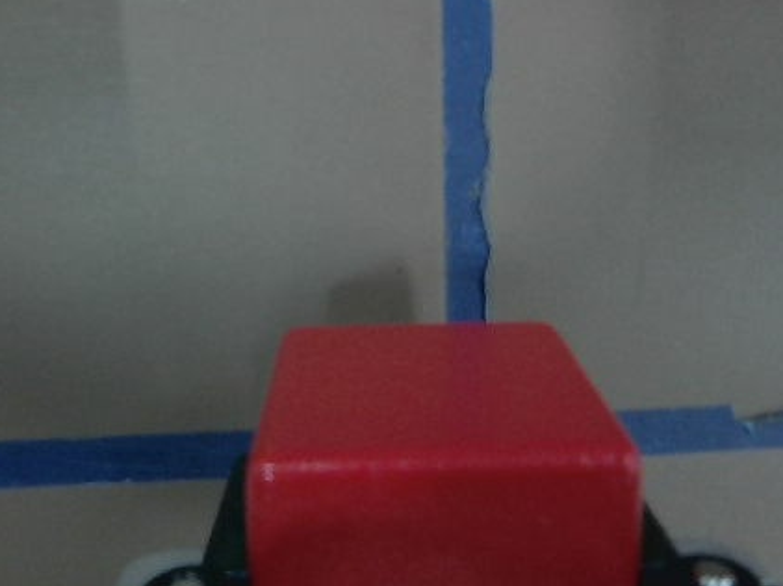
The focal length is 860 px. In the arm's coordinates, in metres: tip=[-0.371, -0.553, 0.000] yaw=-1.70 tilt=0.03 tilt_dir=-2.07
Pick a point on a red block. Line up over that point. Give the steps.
Red block: pixel (446, 483)
Where the gripper would land: (418, 486)
Gap right in the picture: about -0.002 m
Gap up in the picture: about 0.026 m
Picture right, in the arm's axes = (cos(yaw), sin(yaw)) = (cos(-1.70), sin(-1.70)) = (-0.129, -0.992)
Picture up, in the arm's axes = (-sin(yaw), cos(yaw)) = (0.992, -0.129)
Move = gap right * picture right + gap up * picture up = -0.002 * (-0.129, -0.992) + 0.026 * (0.992, -0.129) = (0.026, -0.001) m
New position = tip + move = (-0.371, -0.553) + (0.026, -0.001) = (-0.345, -0.554) m
Length of the move = sqrt(0.026^2 + (-0.001)^2) = 0.026 m
Already lined up (within 0.02 m)? 0.026 >= 0.02, so no
